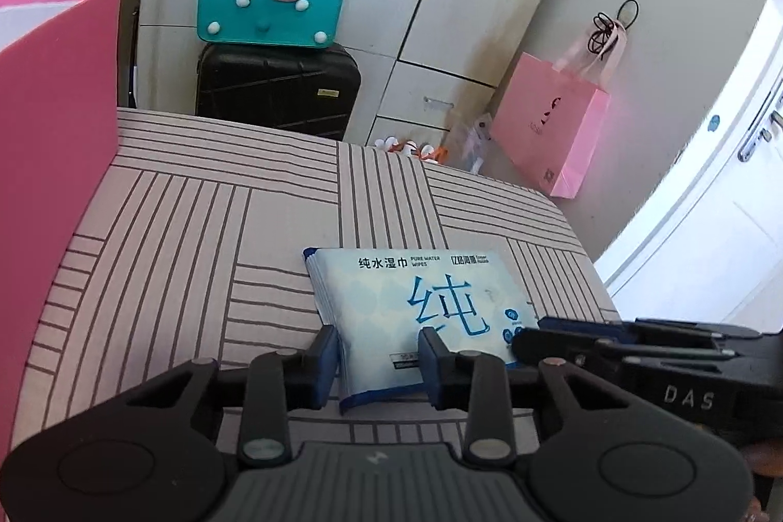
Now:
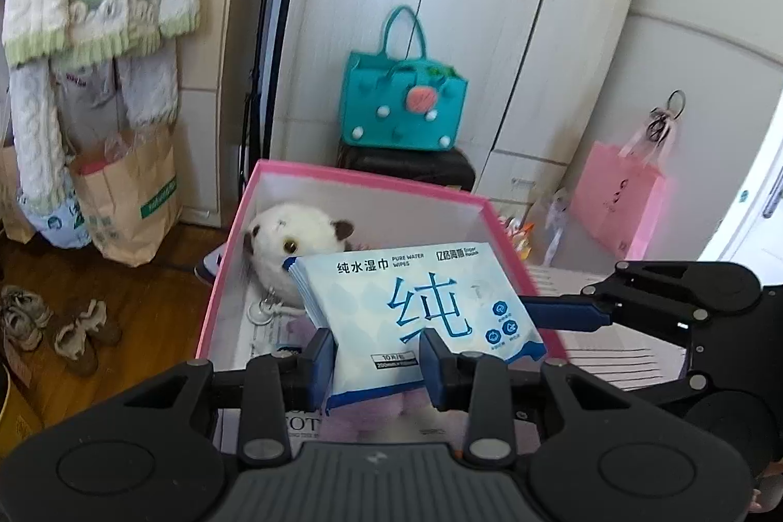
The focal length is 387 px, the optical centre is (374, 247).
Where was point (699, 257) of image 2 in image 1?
[652, 195]
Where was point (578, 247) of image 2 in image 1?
[500, 181]
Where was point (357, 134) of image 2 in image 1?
[213, 29]
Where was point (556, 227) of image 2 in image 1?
[475, 156]
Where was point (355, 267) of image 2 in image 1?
moved
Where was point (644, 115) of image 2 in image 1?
[586, 24]
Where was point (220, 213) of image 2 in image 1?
hidden
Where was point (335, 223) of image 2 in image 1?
out of view
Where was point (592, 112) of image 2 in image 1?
[527, 28]
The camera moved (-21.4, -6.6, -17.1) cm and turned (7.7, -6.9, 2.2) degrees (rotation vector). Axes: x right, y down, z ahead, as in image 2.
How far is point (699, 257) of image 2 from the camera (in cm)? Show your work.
Same point in image 1: (652, 195)
Lens distortion: too large to triangulate
Estimated depth ≈ 69.8 cm
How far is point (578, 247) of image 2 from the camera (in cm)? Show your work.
Same point in image 1: (500, 181)
Lens distortion: too large to triangulate
Estimated depth ≈ 117.7 cm
